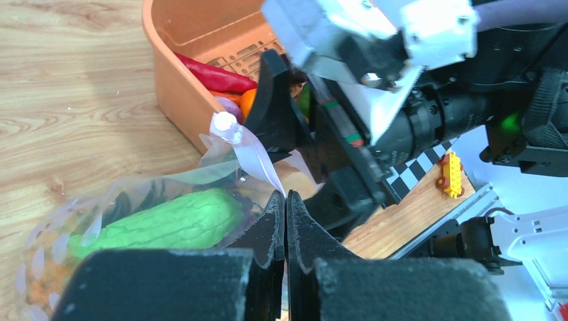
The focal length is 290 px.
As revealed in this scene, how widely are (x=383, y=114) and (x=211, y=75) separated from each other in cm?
34.1

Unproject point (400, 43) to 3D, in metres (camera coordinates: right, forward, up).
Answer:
(0.042, 0.107, 0.045)

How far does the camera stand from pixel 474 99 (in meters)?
0.179

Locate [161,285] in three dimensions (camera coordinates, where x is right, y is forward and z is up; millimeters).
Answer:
(-14, 32, -13)

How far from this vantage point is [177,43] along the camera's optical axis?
415 millimetres

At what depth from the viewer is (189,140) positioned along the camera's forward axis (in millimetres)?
443

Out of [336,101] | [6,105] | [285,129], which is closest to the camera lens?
[336,101]

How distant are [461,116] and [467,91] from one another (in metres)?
0.016

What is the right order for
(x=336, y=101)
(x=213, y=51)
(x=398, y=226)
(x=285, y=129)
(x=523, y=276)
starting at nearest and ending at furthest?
(x=336, y=101) → (x=285, y=129) → (x=213, y=51) → (x=398, y=226) → (x=523, y=276)

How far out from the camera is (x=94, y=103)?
40.1 centimetres

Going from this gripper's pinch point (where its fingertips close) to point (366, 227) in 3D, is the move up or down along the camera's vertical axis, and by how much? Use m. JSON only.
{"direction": "down", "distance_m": 0.099}

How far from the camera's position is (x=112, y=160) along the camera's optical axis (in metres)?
0.386

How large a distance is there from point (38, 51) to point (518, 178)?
0.976 meters

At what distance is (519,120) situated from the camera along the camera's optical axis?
17.6 centimetres

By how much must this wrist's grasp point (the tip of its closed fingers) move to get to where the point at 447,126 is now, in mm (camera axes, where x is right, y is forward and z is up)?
(99, 29, 41)

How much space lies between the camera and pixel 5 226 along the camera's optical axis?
0.316 metres

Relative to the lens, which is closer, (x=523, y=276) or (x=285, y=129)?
(x=285, y=129)

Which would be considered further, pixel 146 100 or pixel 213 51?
pixel 213 51

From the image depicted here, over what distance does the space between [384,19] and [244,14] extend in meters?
0.460

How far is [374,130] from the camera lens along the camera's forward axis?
0.144 meters

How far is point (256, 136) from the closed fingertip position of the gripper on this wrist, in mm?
68

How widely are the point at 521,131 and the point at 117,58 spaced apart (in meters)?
0.505

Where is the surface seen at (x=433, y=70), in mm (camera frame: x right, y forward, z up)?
(86, 171, 55)

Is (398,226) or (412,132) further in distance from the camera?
(398,226)

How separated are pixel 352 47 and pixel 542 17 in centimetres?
9.3

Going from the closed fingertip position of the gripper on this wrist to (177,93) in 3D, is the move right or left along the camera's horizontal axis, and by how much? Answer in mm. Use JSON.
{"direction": "left", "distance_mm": 131}

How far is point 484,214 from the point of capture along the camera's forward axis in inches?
27.43
